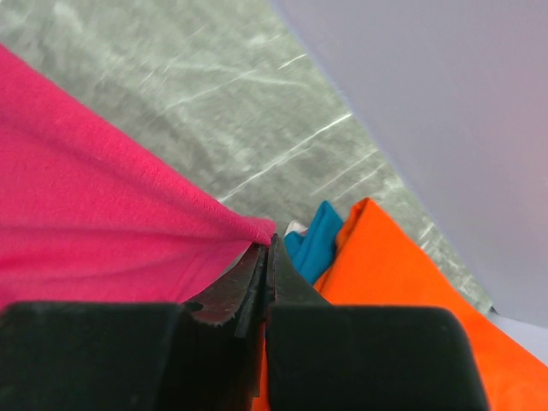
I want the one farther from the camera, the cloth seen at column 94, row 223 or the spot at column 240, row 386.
cloth seen at column 94, row 223
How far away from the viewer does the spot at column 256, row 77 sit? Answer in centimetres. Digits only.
27.3
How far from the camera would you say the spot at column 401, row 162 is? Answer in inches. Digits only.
13.3
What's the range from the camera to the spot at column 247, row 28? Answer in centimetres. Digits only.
26.8
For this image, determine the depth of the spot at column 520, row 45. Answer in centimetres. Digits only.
19.4
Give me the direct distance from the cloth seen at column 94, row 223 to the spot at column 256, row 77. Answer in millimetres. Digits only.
167
